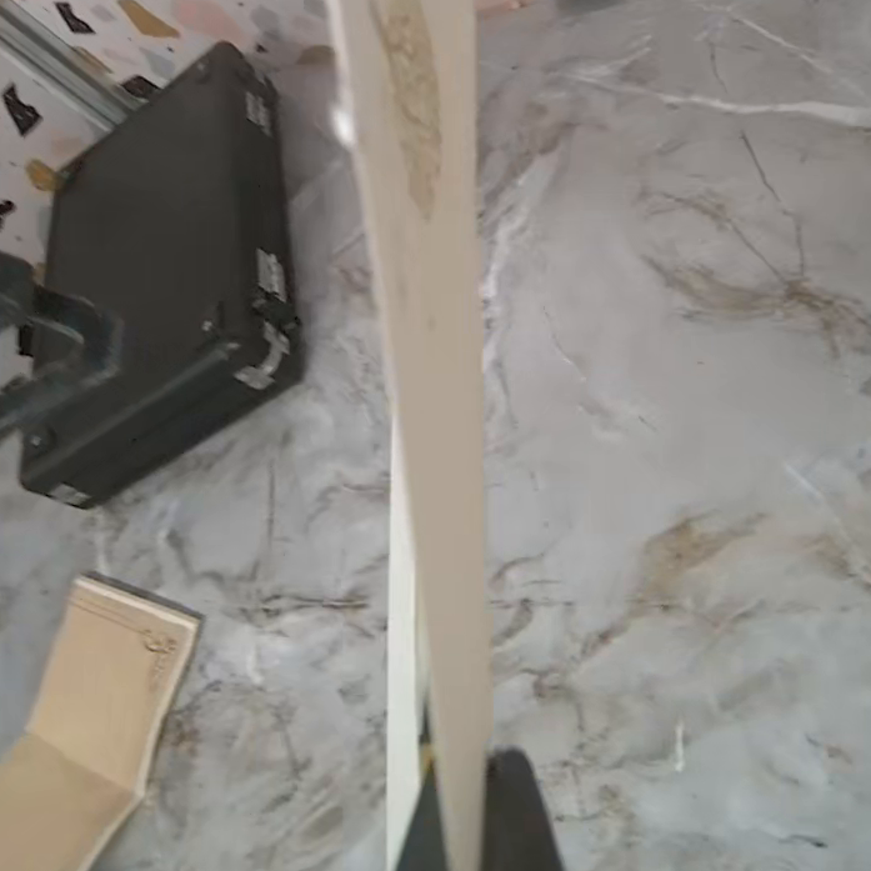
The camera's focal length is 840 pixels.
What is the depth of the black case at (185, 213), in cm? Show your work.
Physical size ≈ 30.2 cm
Edge pixels: (155, 467), (204, 55)
Size in the image = sqrt((204 - 155)^2 + (467 - 55)^2) = 415 px
Distance = focal length * physical size / size in the image = 840 * 30.2 / 415 = 61.1 cm
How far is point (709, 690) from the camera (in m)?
0.34
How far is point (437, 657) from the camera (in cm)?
7.3
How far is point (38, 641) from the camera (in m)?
0.58
